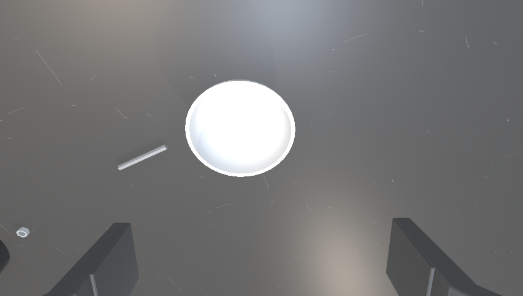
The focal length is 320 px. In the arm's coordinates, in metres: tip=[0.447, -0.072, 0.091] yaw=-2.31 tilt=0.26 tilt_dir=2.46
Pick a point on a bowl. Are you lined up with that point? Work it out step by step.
Bowl: at (240, 127)
Where the gripper would land: (256, 66)
Error right in the image ≈ -0.015 m
Error up in the image ≈ -0.054 m
Image right, in the arm's axes = (cos(yaw), sin(yaw)) = (cos(-2.31), sin(-2.31)) = (-0.674, -0.739)
Image up, in the arm's axes = (-sin(yaw), cos(yaw)) = (0.739, -0.674)
Move = error right × image right + error up × image up = -0.015 × (-0.674, -0.739) + (-0.054) × (0.739, -0.674) = (-0.030, 0.047) m
Goal = tip + move = (0.447, -0.072) + (-0.030, 0.047) = (0.417, -0.025) m
Distance to move = √((-0.030)² + 0.047²) = 0.056 m
Lined up (within 0.02 m)? 0.056 ≥ 0.02, so no
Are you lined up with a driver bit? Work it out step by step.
Driver bit: at (142, 157)
Where the gripper would land: (256, 66)
Error right in the image ≈ -0.106 m
Error up in the image ≈ -0.081 m
Image right, in the arm's axes = (cos(yaw), sin(yaw)) = (cos(-2.31), sin(-2.31)) = (-0.674, -0.739)
Image up, in the arm's axes = (-sin(yaw), cos(yaw)) = (0.739, -0.674)
Move = error right × image right + error up × image up = -0.106 × (-0.674, -0.739) + (-0.081) × (0.739, -0.674) = (0.012, 0.133) m
Goal = tip + move = (0.447, -0.072) + (0.012, 0.133) = (0.459, 0.061) m
Distance to move = √(0.012² + 0.133²) = 0.134 m
Lined up (within 0.02 m)? 0.134 ≥ 0.02, so no
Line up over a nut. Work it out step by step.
Nut: at (23, 232)
Where the gripper would land: (256, 66)
Error right in the image ≈ -0.251 m
Error up in the image ≈ -0.173 m
Image right, in the arm's axes = (cos(yaw), sin(yaw)) = (cos(-2.31), sin(-2.31)) = (-0.674, -0.739)
Image up, in the arm's axes = (-sin(yaw), cos(yaw)) = (0.739, -0.674)
Move = error right × image right + error up × image up = -0.251 × (-0.674, -0.739) + (-0.173) × (0.739, -0.674) = (0.041, 0.302) m
Goal = tip + move = (0.447, -0.072) + (0.041, 0.302) = (0.488, 0.230) m
Distance to move = √(0.041² + 0.302²) = 0.305 m
Lined up before the move (within 0.02 m)? 0.305 ≥ 0.02, so no
